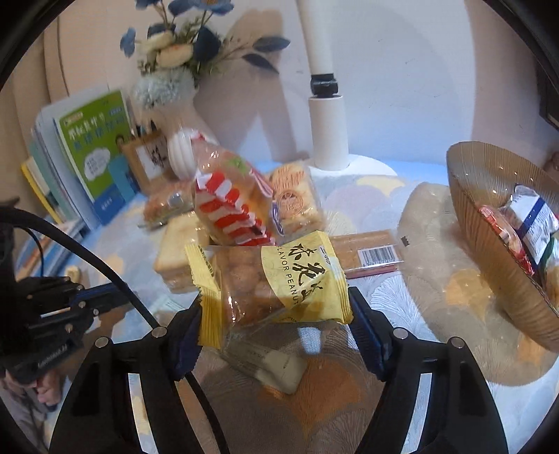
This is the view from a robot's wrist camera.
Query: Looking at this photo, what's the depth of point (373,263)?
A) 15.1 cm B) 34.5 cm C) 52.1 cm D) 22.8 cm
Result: A
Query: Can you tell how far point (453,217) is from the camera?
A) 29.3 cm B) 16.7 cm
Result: B
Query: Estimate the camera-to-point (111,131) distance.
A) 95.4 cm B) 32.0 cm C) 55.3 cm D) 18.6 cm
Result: B
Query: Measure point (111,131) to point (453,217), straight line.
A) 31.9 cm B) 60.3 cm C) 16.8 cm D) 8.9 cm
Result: B
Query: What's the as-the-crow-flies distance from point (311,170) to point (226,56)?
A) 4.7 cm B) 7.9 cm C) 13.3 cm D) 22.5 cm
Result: D
